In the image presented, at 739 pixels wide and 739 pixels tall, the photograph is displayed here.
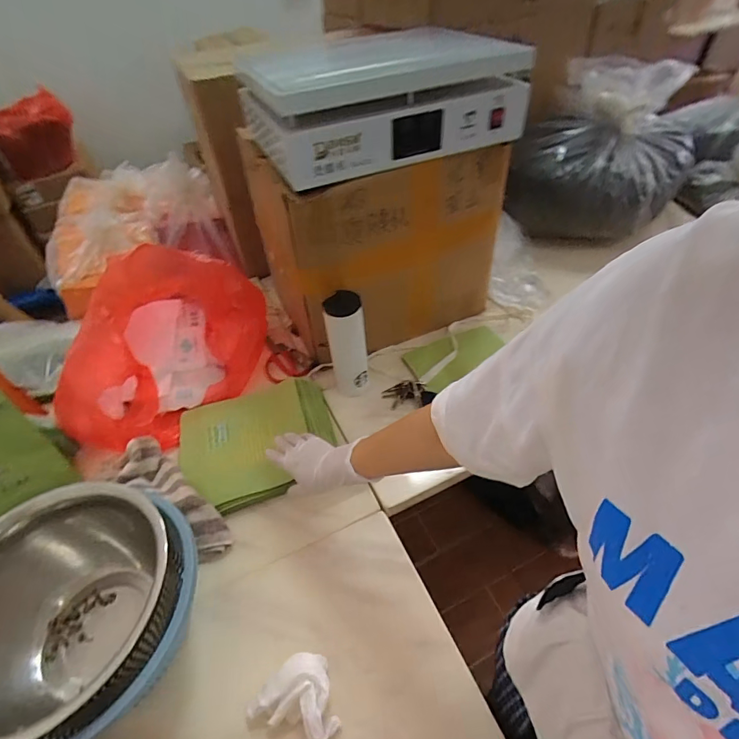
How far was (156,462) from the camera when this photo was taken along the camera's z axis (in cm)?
75.9

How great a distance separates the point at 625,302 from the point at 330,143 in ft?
1.718

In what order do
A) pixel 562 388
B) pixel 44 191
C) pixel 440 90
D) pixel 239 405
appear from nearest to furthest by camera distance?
pixel 562 388 < pixel 440 90 < pixel 239 405 < pixel 44 191

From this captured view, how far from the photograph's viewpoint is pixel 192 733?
0.506 meters

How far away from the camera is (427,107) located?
645 mm

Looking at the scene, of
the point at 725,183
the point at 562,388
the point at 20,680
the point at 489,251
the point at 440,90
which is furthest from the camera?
the point at 725,183

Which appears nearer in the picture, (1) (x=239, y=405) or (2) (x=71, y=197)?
(1) (x=239, y=405)

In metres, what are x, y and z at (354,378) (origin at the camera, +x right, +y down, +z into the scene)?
(-0.029, 0.018, 0.841)

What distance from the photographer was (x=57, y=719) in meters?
0.419

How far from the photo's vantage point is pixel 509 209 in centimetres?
107.9

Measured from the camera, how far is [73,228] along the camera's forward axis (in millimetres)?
1083

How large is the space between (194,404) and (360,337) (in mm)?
374

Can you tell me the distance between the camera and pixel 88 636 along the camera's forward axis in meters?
0.595

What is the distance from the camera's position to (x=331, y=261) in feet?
2.426

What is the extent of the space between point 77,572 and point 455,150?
0.855 m

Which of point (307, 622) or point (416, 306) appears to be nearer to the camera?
point (307, 622)

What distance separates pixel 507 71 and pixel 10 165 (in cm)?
242.4

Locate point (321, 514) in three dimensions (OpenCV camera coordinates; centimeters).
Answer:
(-7.9, 23.8, 70.0)

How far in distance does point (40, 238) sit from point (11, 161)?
362 millimetres

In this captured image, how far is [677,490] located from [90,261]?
4.043ft

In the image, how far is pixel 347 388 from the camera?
873 millimetres

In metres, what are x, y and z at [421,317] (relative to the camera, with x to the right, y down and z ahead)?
(0.124, -0.125, 1.017)

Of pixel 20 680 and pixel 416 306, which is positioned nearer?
pixel 20 680
